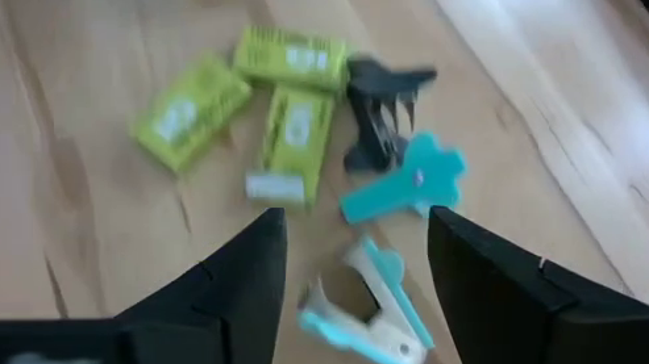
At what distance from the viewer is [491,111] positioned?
22.6 centimetres

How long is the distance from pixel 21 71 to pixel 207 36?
8.7 centimetres

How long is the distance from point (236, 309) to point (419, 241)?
0.15 metres

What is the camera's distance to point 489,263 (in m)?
0.08

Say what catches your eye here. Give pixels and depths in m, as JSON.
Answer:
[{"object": "teal remover", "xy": [395, 339], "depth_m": 0.171}]

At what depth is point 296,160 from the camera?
18.7 centimetres

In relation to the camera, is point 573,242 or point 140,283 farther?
point 573,242

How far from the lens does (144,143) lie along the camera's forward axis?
0.593ft

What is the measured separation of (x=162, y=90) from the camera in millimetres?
204

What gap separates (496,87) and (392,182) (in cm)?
10.3

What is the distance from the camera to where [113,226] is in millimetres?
182

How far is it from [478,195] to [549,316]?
155 millimetres

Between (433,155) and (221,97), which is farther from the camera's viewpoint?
(221,97)

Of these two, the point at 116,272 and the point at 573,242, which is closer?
the point at 116,272

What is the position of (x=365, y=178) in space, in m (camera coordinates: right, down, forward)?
(0.019, -0.002, 0.204)

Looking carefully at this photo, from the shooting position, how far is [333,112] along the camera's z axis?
21.2cm

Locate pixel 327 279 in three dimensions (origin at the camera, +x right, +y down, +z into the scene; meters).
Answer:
(0.001, 0.042, 0.187)

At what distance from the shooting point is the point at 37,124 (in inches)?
7.49
